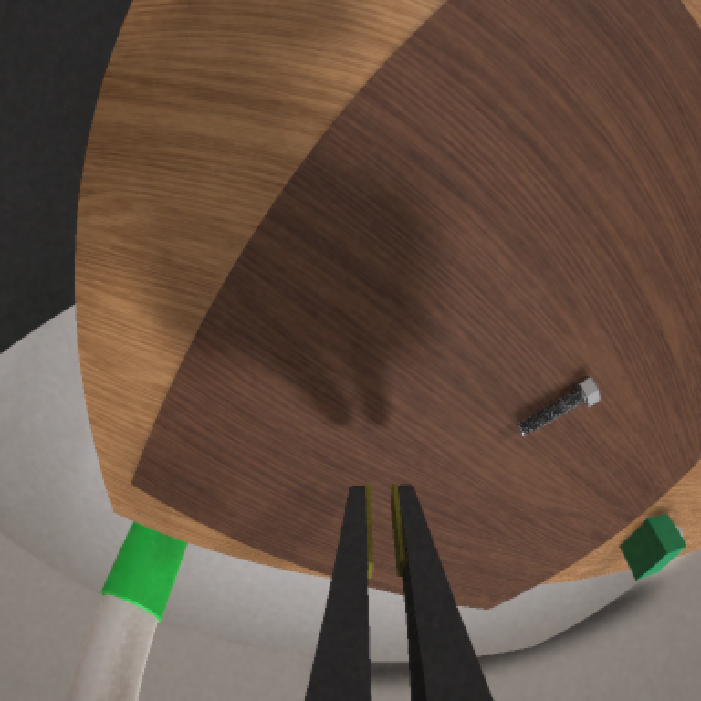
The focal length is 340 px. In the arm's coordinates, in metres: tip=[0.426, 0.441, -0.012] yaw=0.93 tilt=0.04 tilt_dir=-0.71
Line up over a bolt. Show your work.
Bolt: pixel (563, 404)
Where the gripper would land: (376, 439)
Error right in the picture ≈ 0.085 m
Error up in the picture ≈ 0.023 m
Picture right, in the arm's axes = (cos(yaw), sin(yaw)) = (cos(0.93), sin(0.93)) = (0.598, 0.802)
Picture up, in the arm's axes = (-sin(yaw), cos(yaw)) = (-0.802, 0.598)
Move = error right × picture right + error up × picture up = 0.085 × (0.598, 0.802) + 0.023 × (-0.802, 0.598) = (0.032, 0.082) m
New position = tip + move = (0.426, 0.441) + (0.032, 0.082) = (0.458, 0.523) m
Distance to move = √(0.032² + 0.082²) = 0.088 m
Lined up to begin with (within 0.02 m)? 0.088 ≥ 0.02, so no
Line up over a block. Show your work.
Block: pixel (652, 546)
Where the gripper would land: (376, 439)
Error right in the picture ≈ 0.278 m
Error up in the picture ≈ -0.152 m
Picture right, in the arm's axes = (cos(yaw), sin(yaw)) = (cos(0.93), sin(0.93)) = (0.598, 0.802)
Picture up, in the arm's axes = (-sin(yaw), cos(yaw)) = (-0.802, 0.598)
Move = error right × picture right + error up × picture up = 0.278 × (0.598, 0.802) + (-0.152) × (-0.802, 0.598) = (0.288, 0.132) m
New position = tip + move = (0.426, 0.441) + (0.288, 0.132) = (0.714, 0.573) m
Distance to move = √(0.288² + 0.132²) = 0.317 m
Lined up to begin with (within 0.02 m)? 0.317 ≥ 0.02, so no
